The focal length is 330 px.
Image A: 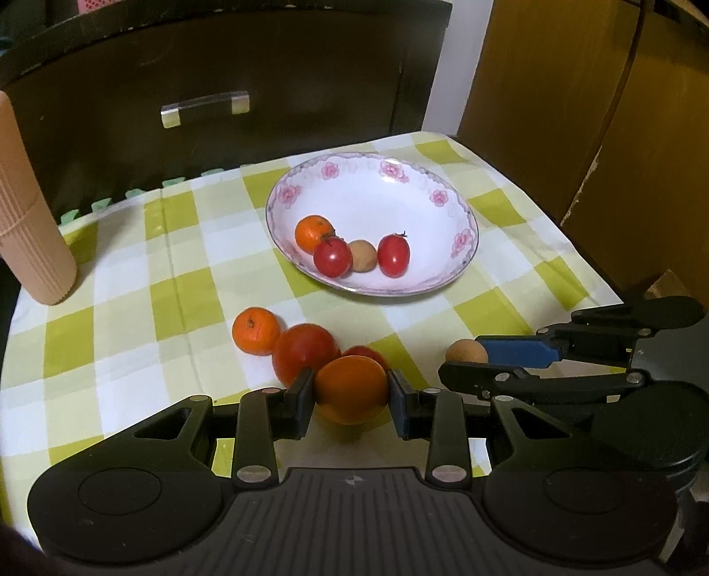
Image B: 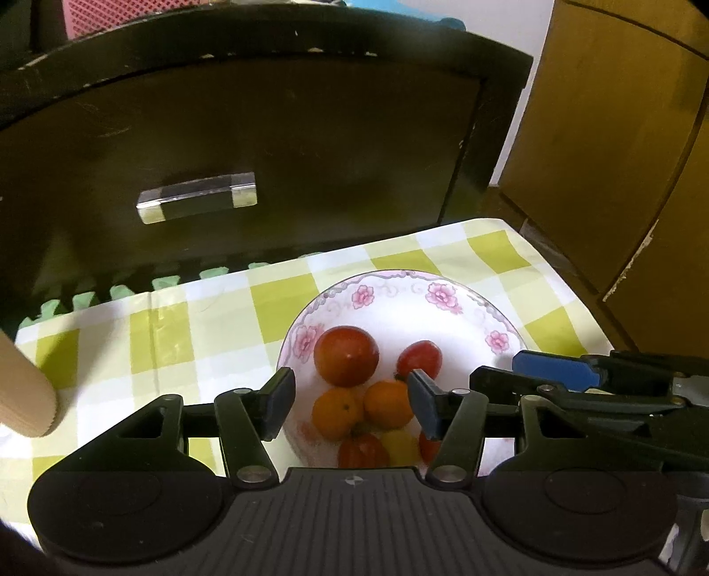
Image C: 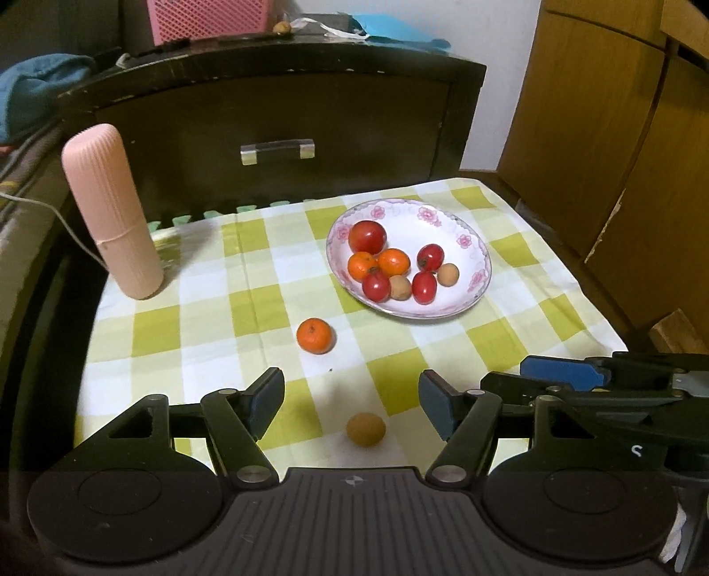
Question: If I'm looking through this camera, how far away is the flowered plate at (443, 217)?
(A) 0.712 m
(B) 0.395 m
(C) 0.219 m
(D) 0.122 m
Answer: (B) 0.395 m

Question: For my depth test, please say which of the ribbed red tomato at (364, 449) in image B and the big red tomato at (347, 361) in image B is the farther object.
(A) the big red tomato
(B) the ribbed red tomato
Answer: (A) the big red tomato

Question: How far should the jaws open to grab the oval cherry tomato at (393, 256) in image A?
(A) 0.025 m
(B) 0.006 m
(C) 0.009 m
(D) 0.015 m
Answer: (A) 0.025 m

